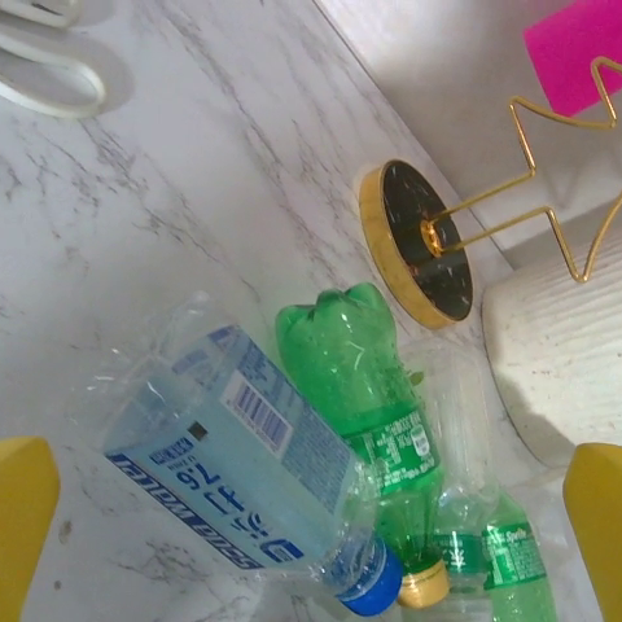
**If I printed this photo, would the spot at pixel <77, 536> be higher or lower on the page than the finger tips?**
lower

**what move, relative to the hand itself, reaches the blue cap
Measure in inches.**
right by 1 inch / down by 6 inches / forward by 2 inches

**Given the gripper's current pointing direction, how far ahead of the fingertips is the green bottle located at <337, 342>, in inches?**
5 inches

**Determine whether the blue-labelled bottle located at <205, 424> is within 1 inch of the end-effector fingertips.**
nope

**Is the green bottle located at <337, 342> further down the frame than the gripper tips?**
nope

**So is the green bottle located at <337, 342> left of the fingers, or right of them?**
right

